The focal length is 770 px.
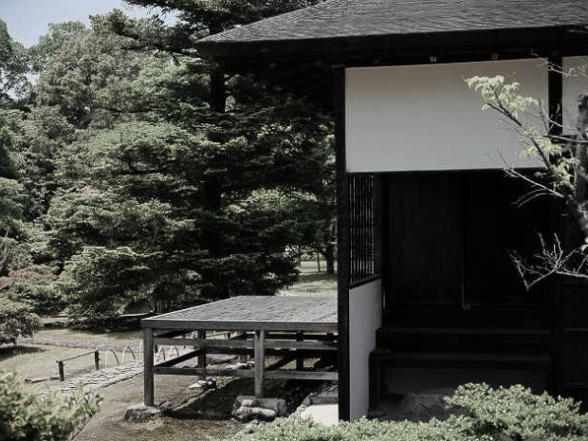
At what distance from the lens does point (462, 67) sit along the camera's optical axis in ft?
23.9

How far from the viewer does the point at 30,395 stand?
167 inches

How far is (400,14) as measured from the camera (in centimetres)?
735

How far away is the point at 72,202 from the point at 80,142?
586 centimetres

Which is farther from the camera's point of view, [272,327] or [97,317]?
[97,317]

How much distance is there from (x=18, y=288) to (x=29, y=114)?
15720mm

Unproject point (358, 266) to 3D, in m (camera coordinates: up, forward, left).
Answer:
(-0.51, 8.41, -0.70)

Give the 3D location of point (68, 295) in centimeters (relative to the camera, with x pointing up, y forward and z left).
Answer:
(-185, 1904, 557)

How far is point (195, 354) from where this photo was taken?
1149 cm

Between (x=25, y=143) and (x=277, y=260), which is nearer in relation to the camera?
(x=277, y=260)

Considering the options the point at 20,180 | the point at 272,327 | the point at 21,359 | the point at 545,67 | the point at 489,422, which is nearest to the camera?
the point at 489,422

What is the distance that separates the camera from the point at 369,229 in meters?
9.29

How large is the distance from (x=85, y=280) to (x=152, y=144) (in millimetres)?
3637

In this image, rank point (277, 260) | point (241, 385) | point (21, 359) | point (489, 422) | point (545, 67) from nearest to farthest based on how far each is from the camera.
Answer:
point (489, 422) < point (545, 67) < point (241, 385) < point (21, 359) < point (277, 260)

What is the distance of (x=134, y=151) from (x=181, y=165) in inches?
46.5

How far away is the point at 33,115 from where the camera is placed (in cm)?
3282

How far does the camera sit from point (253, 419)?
371 inches

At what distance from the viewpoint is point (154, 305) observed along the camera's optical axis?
1922 centimetres

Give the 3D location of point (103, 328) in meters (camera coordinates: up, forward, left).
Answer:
(-2.76, 19.63, 4.85)

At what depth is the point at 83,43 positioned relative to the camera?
37.0 metres

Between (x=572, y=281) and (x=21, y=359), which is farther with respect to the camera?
(x=21, y=359)

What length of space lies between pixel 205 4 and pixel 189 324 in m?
10.1

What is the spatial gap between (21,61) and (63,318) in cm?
2685
